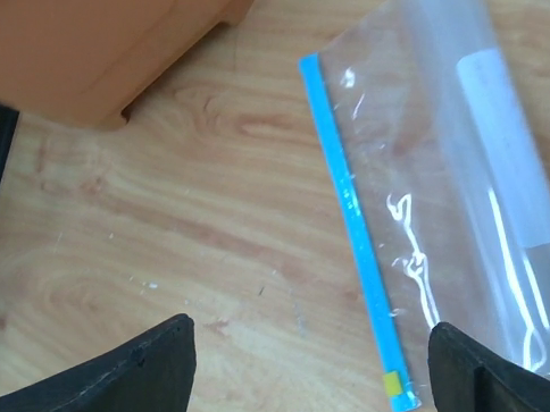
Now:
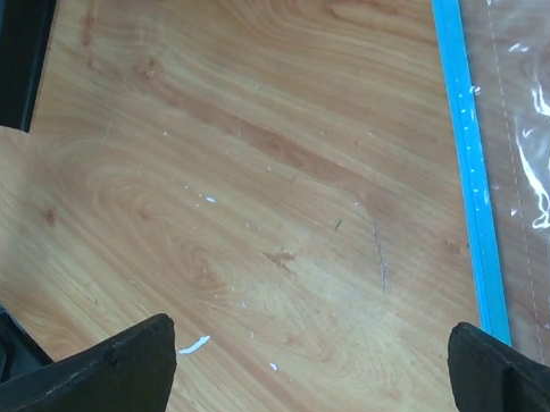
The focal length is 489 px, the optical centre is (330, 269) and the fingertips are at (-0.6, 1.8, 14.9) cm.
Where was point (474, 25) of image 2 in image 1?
[345, 131]
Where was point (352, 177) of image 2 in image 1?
[269, 251]
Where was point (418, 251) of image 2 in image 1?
[326, 302]
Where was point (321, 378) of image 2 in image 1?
out of view
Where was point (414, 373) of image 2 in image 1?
[334, 404]
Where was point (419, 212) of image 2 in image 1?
[323, 272]
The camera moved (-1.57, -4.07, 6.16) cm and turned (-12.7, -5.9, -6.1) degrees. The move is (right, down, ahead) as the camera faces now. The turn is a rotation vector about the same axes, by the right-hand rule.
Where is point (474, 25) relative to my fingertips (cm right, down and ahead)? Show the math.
Same point in image 1: (345, 131)
Lens distortion: small
With the camera's turn undone = (345, 131) rotated by (12.7, 5.9, 6.1) degrees = (422, 7)
Disparity in x = 422 - 474 = -52 px
Pixels from centre = 422 - 330 = 92 px
Depth = (focal length * move right - pixels from centre * move ahead) / disparity = (489 * (-1.57) - 92 * 6.16) / (-52) = (-767.73 - 566.72) / (-52) = -1334.45 / (-52) = 25.7 cm
Right of the camera ≈ 7.7 cm
Down from the camera ≈ -12.9 cm
From the fingertips = (right, down, depth) - fingertips = (7.7, -12.9, 25.7) - (-0.6, 1.8, 14.9) = (8.3, -14.7, 10.8) cm
Is that point where the fingertips would close? no
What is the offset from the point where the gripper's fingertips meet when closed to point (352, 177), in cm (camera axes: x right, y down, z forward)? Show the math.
Same point in image 1: (269, 251)
Lens distortion: small
With the camera's turn undone = (269, 251) rotated by (12.7, 5.9, 6.1) degrees = (327, 136)
Disparity in y = 136 - 177 = -41 px
Pixels from centre = 136 - 269 = -133 px
Depth = (focal length * move down - pixels from centre * move ahead) / disparity = (489 * (-4.07) - (-133) * 6.16) / (-41) = (-1990.23 - (-819.28)) / (-41) = -1170.95 / (-41) = 28.6 cm
Right of the camera = (x - centre x) * depth / focal length = (352 - 330) * 28.6 / 489 = 1.3 cm
Down from the camera = (y - centre y) * depth / focal length = (177 - 269) * 28.6 / 489 = -5.4 cm
From the fingertips = (right, down, depth) - fingertips = (1.3, -5.4, 28.6) - (-0.6, 1.8, 14.9) = (1.9, -7.2, 13.7) cm
Is that point where the fingertips would close? no
